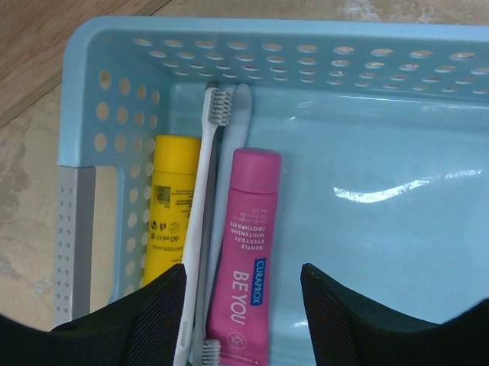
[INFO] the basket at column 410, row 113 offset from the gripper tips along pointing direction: 87 millimeters
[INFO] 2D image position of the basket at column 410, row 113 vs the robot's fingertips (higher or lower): Higher
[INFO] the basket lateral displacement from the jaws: Right by 98 millimeters
